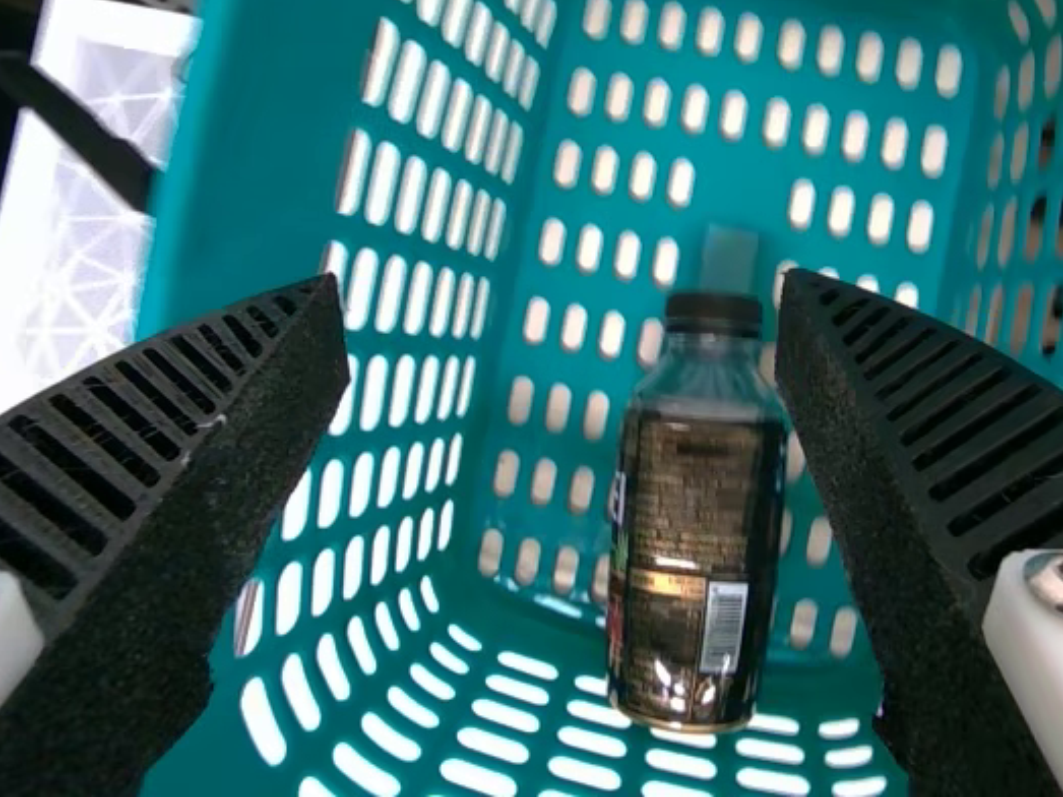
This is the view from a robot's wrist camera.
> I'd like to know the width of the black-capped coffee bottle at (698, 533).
6.6 cm
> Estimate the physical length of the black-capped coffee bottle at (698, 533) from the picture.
16.6 cm
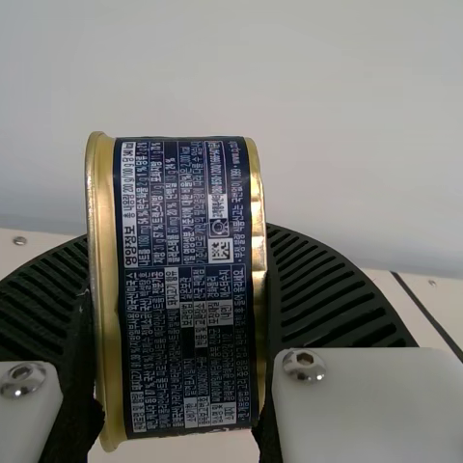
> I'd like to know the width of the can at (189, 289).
4.5 cm
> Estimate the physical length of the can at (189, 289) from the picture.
8.1 cm
